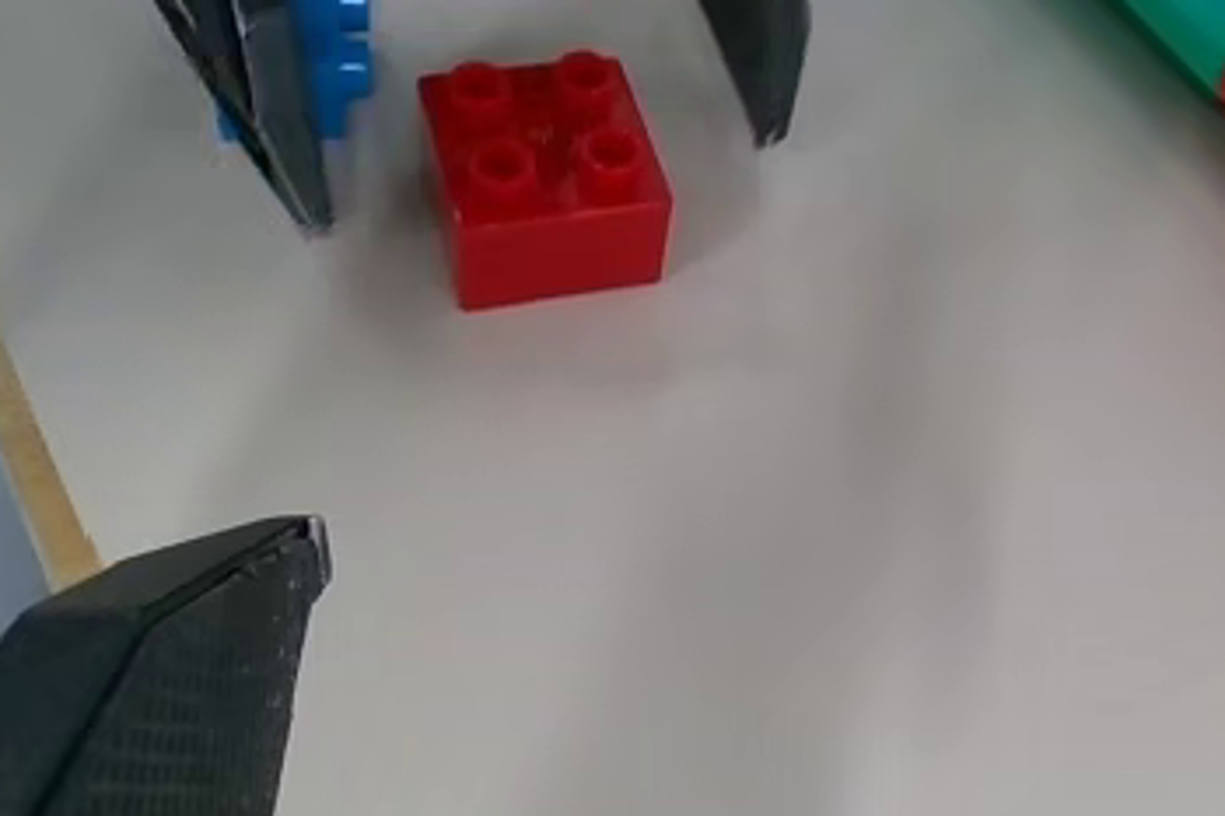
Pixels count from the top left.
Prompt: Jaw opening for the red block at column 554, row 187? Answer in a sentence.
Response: That'd be about 0.031 meters.

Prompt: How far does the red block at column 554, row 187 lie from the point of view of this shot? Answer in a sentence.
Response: The depth is 0.197 meters.

